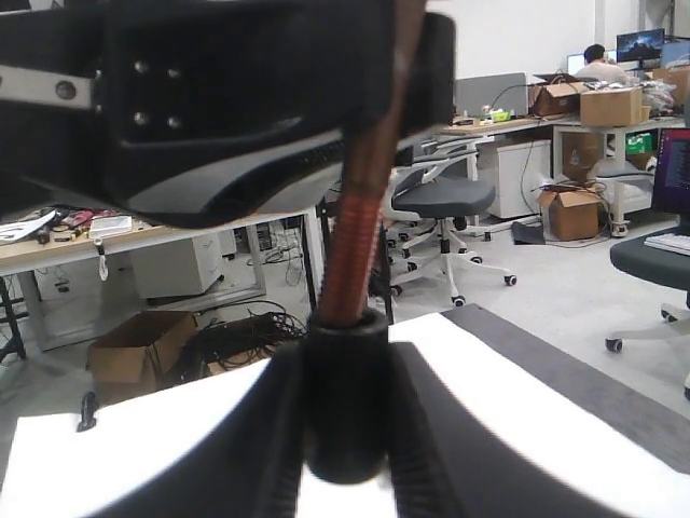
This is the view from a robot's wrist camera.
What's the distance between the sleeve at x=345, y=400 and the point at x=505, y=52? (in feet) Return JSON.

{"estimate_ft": 15.3}

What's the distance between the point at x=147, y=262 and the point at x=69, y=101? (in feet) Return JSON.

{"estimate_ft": 10.1}

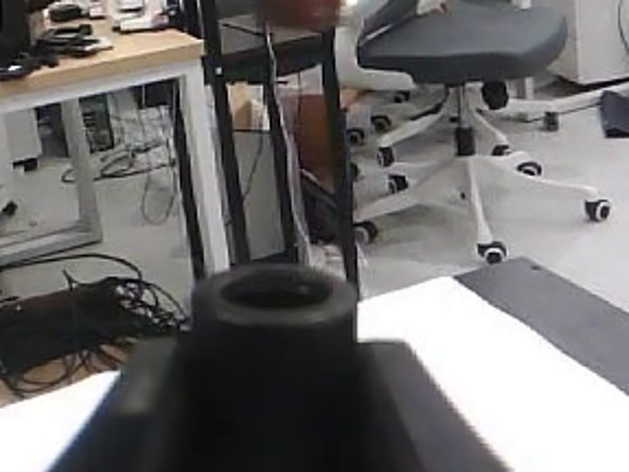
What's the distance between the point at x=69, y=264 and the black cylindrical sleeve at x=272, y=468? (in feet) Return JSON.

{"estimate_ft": 9.3}

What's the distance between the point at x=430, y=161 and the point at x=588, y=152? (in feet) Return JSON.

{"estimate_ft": 1.7}

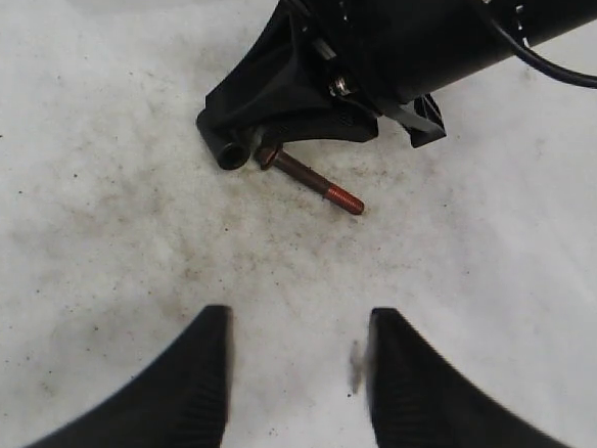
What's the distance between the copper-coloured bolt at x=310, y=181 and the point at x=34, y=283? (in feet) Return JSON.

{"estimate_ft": 0.5}

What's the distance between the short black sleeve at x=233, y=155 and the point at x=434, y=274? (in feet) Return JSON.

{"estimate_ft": 0.5}

